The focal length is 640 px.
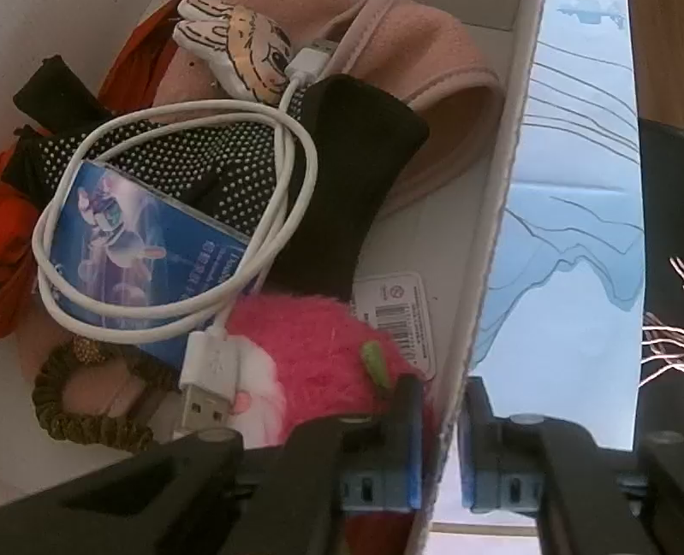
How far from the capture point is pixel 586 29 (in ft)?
0.972

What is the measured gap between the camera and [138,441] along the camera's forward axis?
225 mm

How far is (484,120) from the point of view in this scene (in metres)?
0.249

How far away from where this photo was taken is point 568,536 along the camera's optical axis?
6.3 centimetres

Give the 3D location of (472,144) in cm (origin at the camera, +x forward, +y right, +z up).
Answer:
(26.1, 5.4, 5.6)

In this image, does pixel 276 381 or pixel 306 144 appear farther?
pixel 306 144

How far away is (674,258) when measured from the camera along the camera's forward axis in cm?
55.5

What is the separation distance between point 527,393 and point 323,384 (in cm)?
11.1

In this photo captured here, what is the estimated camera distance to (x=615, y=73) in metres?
0.286

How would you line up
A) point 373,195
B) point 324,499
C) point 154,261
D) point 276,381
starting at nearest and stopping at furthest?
point 324,499, point 276,381, point 154,261, point 373,195

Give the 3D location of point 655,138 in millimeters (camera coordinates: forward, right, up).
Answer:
(606, 329, 148)

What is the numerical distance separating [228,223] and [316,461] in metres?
0.152

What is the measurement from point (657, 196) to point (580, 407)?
1.425 feet

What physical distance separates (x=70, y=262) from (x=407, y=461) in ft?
0.515

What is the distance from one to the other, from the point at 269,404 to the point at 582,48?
9.55 inches

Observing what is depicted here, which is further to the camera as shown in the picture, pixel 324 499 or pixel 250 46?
pixel 250 46

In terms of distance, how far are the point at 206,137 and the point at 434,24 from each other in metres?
0.100

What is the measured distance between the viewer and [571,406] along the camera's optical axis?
9.22 inches

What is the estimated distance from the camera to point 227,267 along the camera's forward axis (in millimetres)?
211

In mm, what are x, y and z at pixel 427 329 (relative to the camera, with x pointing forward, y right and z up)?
(246, 33, -20)

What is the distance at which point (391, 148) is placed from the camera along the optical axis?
229mm

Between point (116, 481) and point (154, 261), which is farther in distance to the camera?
point (154, 261)

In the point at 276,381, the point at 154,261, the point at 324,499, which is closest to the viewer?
the point at 324,499
